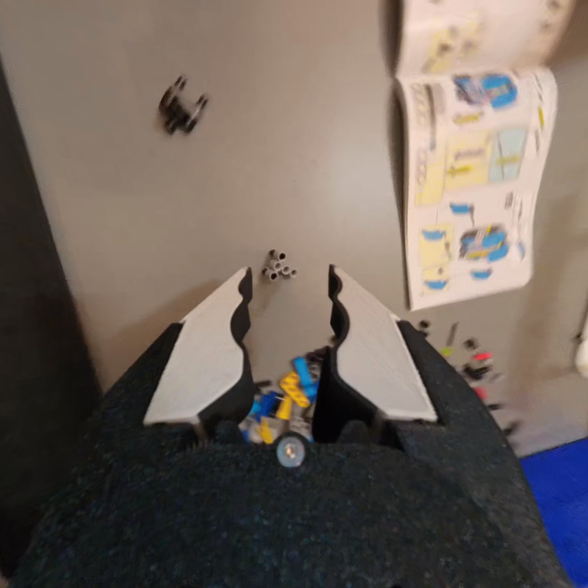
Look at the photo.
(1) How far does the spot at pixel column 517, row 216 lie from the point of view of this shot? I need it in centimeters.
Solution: About 22.3 cm.
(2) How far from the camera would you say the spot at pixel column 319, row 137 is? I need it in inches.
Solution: About 7.4 in.
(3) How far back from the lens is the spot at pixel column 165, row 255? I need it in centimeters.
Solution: About 18.4 cm.
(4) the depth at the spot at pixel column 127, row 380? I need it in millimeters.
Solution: About 71 mm.
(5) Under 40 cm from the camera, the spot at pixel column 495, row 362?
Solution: Yes.
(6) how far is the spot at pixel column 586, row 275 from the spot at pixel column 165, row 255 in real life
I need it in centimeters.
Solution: About 40.3 cm.
